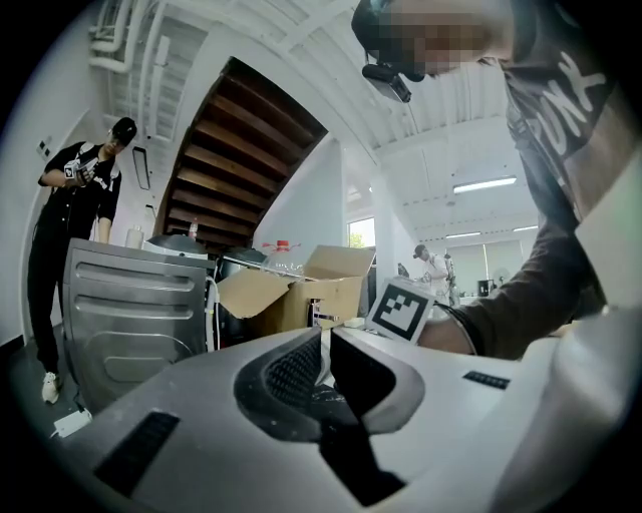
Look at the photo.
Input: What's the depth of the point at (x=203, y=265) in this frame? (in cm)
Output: 45.1 cm
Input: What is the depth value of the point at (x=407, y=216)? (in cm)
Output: 384.6 cm
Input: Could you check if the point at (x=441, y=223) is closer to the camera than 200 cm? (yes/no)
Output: no
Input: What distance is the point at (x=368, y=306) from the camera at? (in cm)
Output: 182.1 cm
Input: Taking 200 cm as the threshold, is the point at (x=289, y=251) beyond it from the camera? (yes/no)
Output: no
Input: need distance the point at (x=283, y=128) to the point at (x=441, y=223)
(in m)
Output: 5.260 m
